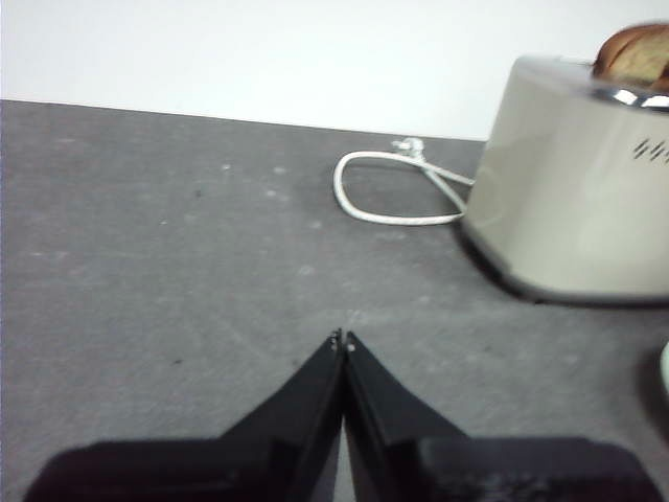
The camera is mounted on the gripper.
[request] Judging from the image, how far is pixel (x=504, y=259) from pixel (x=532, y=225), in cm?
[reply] 4.2 centimeters
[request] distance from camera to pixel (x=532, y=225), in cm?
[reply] 39.0 centimeters
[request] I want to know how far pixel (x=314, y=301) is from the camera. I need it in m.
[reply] 0.376 meters
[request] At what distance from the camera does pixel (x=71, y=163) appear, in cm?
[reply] 51.8 centimeters
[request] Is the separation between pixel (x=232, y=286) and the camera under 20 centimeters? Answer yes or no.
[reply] no
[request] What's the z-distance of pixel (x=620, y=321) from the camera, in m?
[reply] 0.414 meters
